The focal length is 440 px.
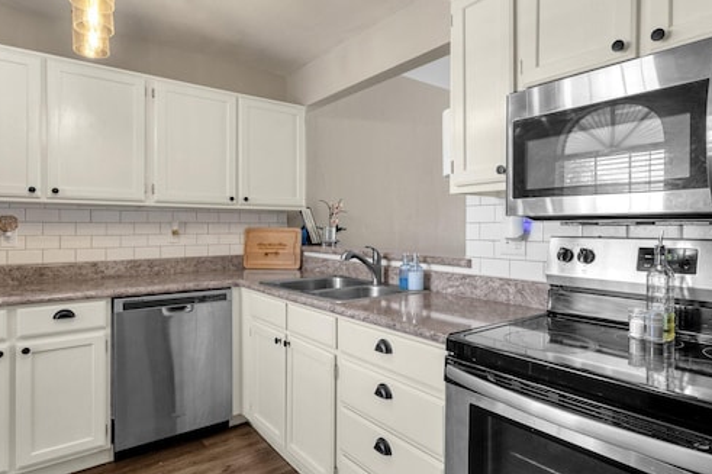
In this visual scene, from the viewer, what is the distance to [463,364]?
49.8 inches

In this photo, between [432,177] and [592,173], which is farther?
[432,177]

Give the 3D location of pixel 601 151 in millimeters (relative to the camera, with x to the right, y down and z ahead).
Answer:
(697, -244, 1217)

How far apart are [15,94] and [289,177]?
1.61m

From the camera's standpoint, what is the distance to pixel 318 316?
6.41ft

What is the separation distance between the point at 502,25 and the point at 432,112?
328cm

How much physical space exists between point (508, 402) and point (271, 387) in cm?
153

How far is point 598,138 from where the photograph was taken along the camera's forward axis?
1.22m

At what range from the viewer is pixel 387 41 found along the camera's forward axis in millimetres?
2598

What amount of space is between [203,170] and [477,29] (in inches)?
78.1

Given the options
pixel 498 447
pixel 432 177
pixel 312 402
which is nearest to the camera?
pixel 498 447

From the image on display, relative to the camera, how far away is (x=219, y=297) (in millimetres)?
2593

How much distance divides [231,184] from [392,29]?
1455 millimetres

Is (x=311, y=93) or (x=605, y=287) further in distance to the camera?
(x=311, y=93)

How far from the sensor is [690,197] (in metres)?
1.04

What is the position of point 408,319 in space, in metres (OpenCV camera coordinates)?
(0.19, 0.29, 1.56)

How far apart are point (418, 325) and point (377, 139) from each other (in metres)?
3.36

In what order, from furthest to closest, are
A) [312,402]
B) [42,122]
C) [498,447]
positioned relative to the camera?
[42,122], [312,402], [498,447]

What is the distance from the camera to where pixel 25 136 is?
237cm

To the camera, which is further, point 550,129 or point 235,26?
point 235,26

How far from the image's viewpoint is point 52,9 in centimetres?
261

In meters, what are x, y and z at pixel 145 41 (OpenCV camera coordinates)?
(-1.42, -1.33, 3.00)

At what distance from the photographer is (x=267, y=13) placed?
2630 millimetres
